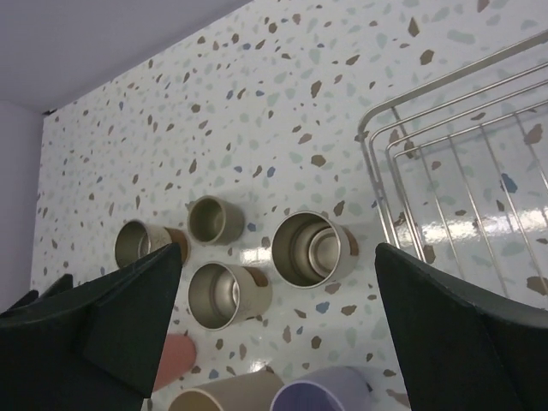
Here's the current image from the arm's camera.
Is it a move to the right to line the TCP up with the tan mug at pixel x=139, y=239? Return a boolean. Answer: false
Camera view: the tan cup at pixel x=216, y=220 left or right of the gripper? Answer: Left, judging by the image.
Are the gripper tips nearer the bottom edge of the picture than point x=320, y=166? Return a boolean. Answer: True.
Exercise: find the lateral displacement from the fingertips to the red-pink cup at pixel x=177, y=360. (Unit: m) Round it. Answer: 0.14 m to the left.
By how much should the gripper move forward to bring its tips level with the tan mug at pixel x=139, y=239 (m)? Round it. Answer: Something like 0.21 m.
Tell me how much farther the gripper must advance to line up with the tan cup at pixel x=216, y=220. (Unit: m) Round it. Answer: Close to 0.22 m.
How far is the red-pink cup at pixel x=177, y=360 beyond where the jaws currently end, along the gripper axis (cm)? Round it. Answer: 5 cm forward.
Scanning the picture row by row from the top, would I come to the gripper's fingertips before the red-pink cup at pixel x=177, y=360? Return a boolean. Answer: True.
